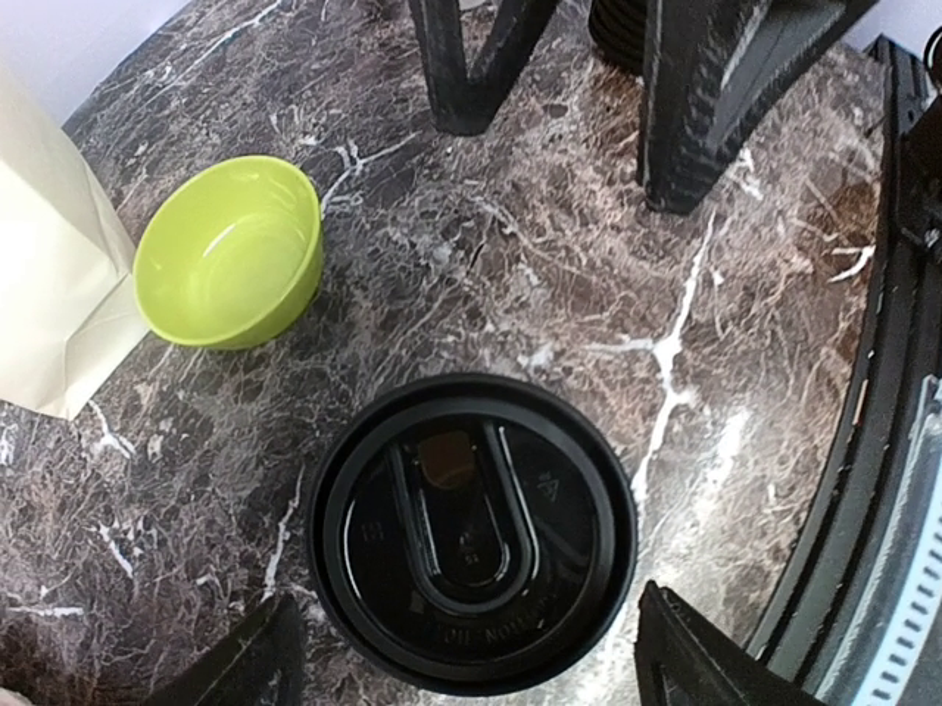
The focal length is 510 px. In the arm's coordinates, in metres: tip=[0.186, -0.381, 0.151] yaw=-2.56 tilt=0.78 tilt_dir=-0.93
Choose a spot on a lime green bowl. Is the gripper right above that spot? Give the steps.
Lime green bowl: pixel (230, 253)
Going straight down, the gripper lands at: (474, 611)
Offset right in the picture ~ -0.146 m
Offset up in the picture ~ 0.174 m
Picture right, in the arm's axes = (cos(yaw), sin(yaw)) = (cos(-2.56), sin(-2.56)) = (-0.836, -0.549)
Picture up, in the arm's axes = (-sin(yaw), cos(yaw)) = (0.549, -0.836)
Move = offset right * picture right + offset up * picture up = -0.146 * (-0.836, -0.549) + 0.174 * (0.549, -0.836) = (0.218, -0.065) m
New position = tip + move = (0.186, -0.381) + (0.218, -0.065) = (0.404, -0.446) m
Distance to move = sqrt(0.218**2 + (-0.065)**2) = 0.227 m
Lined up (within 0.02 m)? 0.227 >= 0.02, so no
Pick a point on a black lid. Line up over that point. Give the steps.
Black lid: pixel (473, 530)
Going straight down, the gripper lands at: (474, 611)
Offset right in the picture ~ 0.000 m
Offset up in the picture ~ 0.020 m
Picture right, in the arm's axes = (cos(yaw), sin(yaw)) = (cos(-2.56), sin(-2.56)) = (-0.836, -0.549)
Picture up, in the arm's axes = (-sin(yaw), cos(yaw)) = (0.549, -0.836)
Move = offset right * picture right + offset up * picture up = 0.000 * (-0.836, -0.549) + 0.020 * (0.549, -0.836) = (0.011, -0.017) m
New position = tip + move = (0.186, -0.381) + (0.011, -0.017) = (0.197, -0.398) m
Distance to move = sqrt(0.011**2 + (-0.017)**2) = 0.02025 m
Lined up to begin with (within 0.02 m)? 0.02025 >= 0.02, so no
